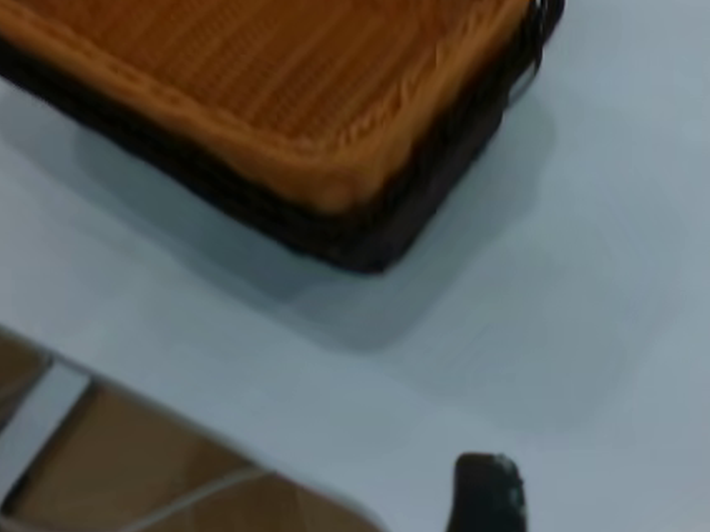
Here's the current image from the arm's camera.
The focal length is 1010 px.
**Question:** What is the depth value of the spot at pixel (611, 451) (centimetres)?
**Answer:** 43.4 cm.

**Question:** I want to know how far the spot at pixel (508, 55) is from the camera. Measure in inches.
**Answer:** 17.2 in.

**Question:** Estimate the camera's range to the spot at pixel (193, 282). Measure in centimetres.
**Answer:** 49.7 cm.

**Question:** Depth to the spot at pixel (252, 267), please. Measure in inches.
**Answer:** 19.6 in.

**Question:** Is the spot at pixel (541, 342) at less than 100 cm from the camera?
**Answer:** Yes.

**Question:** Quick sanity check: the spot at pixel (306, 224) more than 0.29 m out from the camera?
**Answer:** Yes.

